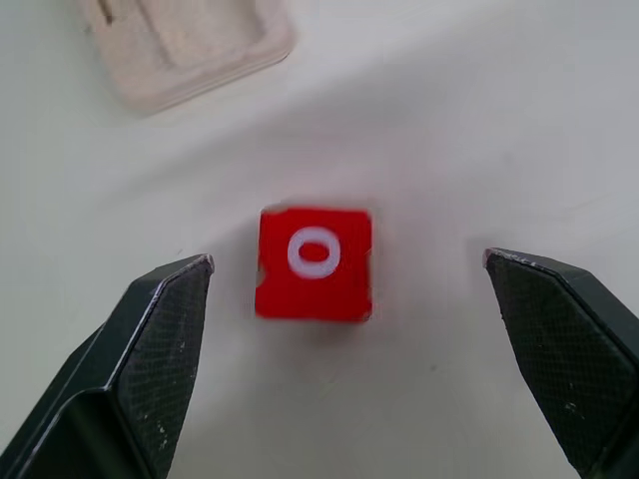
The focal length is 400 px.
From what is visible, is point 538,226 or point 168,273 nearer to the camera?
point 168,273

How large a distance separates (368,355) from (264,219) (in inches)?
1.84

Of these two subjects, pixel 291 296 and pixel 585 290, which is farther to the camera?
pixel 291 296

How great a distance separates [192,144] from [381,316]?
0.079 metres

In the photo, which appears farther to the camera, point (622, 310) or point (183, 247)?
point (183, 247)

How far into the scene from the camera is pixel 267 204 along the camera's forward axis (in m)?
0.118

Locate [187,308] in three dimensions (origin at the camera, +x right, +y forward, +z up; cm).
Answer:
(-2.6, 8.2, -1.5)

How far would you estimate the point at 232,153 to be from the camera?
123 mm

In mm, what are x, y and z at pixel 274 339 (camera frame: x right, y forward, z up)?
(-11, 107, -27)

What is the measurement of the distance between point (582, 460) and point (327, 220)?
7.3 cm

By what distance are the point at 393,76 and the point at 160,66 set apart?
7.7cm

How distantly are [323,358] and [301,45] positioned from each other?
0.100 meters

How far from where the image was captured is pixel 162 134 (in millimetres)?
126

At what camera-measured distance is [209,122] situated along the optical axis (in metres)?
0.126

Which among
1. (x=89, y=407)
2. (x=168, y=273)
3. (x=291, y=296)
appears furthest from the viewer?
(x=291, y=296)

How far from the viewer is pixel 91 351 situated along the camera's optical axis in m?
0.061

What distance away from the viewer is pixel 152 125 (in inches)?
4.98

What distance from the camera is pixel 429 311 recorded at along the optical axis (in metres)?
0.108

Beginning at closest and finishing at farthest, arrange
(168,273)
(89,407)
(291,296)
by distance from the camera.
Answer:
(89,407) → (168,273) → (291,296)

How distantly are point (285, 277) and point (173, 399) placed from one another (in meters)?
0.042

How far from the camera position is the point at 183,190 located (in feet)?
0.397

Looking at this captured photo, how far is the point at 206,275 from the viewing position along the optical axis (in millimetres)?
95

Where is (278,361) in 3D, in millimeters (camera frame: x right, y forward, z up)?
(-10, 106, -33)
